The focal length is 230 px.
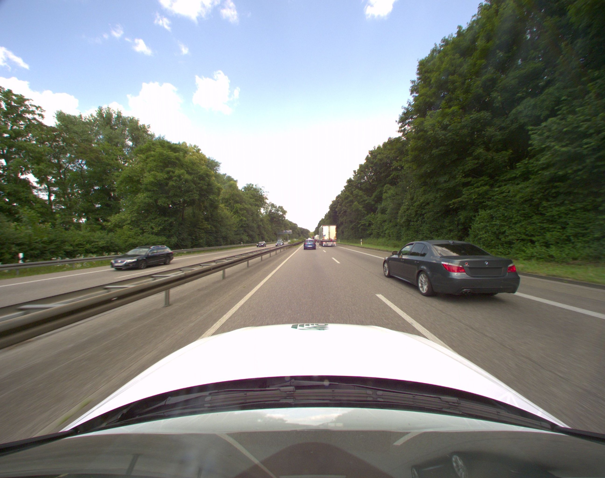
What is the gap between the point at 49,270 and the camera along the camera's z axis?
14823 mm

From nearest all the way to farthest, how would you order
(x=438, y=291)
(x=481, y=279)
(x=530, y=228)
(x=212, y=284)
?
(x=481, y=279)
(x=438, y=291)
(x=212, y=284)
(x=530, y=228)

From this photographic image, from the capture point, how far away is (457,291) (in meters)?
4.66

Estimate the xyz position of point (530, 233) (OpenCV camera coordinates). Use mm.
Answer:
(11653, -221, 11809)

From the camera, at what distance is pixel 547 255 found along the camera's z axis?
10.9 metres

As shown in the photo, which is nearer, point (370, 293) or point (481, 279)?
point (481, 279)

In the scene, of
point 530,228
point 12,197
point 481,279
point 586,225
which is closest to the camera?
point 481,279

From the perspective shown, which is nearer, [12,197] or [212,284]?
[212,284]

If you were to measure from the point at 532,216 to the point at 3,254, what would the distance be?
98.5ft

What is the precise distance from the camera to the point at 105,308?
373 cm

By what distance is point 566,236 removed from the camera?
10.4 metres

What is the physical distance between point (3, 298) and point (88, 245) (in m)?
13.3

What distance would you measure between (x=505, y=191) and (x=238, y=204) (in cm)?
5496

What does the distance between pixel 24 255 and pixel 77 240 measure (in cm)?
446

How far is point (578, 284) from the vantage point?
709cm

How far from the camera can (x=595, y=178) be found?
31.0ft

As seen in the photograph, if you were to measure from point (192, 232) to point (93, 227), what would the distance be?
1412 centimetres

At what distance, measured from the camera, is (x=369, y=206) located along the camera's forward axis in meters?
47.5

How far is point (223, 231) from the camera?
46223 mm

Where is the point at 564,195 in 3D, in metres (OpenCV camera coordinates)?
(12.03, -1.95, 10.55)

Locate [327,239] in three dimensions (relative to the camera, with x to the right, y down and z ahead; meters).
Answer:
(3.78, 0.33, 40.96)

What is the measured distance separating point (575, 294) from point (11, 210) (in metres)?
47.6

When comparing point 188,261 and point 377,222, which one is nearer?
point 188,261
